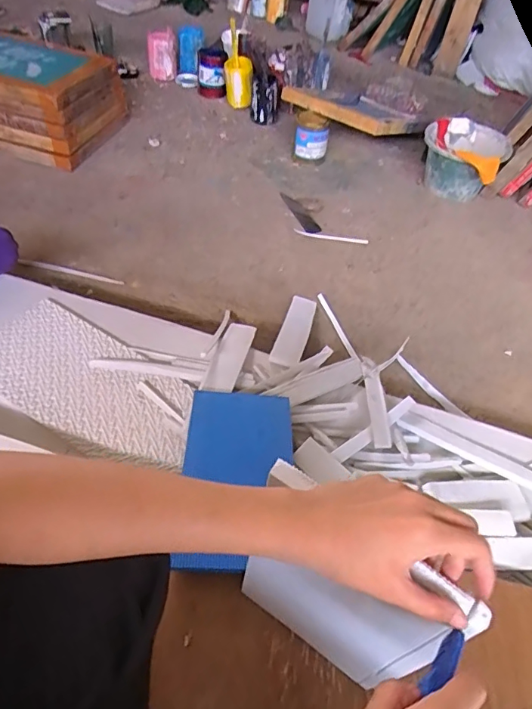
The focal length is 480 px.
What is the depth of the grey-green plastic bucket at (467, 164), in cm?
144.2
